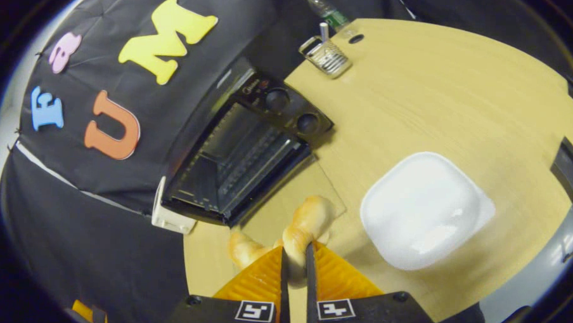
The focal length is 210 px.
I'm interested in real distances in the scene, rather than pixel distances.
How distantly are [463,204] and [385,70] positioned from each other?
35.4 centimetres

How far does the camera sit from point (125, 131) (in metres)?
0.676

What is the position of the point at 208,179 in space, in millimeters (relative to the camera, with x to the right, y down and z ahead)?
(-200, 52, 492)

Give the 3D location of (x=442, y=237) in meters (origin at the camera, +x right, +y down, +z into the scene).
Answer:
(0.197, 0.108, 0.183)

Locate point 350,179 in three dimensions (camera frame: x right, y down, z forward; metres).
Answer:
(0.108, 0.035, 0.326)

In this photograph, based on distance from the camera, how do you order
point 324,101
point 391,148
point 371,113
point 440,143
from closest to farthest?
point 440,143 < point 391,148 < point 371,113 < point 324,101

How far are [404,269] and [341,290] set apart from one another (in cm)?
19.9

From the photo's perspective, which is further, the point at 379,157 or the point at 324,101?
the point at 324,101

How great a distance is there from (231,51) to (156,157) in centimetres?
61.0

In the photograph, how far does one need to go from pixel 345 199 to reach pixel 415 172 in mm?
123

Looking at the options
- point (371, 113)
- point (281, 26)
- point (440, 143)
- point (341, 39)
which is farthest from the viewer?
point (281, 26)

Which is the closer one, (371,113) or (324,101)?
(371,113)

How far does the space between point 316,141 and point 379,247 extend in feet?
0.886

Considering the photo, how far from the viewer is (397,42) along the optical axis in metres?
0.375

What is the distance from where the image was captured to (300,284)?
0.115 metres

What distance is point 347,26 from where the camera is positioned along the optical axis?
50.1cm

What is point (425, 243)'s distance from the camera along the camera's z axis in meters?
0.195

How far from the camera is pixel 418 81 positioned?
0.302m

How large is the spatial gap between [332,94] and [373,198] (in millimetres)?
312

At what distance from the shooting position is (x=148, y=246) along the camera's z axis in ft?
2.449

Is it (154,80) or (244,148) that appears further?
(154,80)

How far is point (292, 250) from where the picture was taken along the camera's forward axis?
0.413 feet

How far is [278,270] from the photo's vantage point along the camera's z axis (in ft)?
0.333
